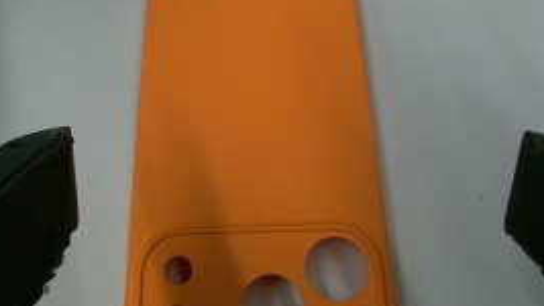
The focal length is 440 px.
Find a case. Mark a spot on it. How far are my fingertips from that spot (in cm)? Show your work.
Where the fingertips would meet: at (282, 133), depth ≈ 11.2 cm
Case: at (253, 98), depth ≈ 14.3 cm
Ahead = object depth - fingertip depth = 14.3 - 11.2 = 3.1 cm
Right of the fingertips ≈ -0.7 cm
Down from the fingertips ≈ -0.9 cm
Straight-line distance = √(ahead² + right² + down²) = √(3.1² + (-0.7)² + (-0.9)²) = 3.3 cm
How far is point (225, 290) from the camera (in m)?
0.119
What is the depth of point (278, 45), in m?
0.151
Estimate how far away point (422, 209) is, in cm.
13.9
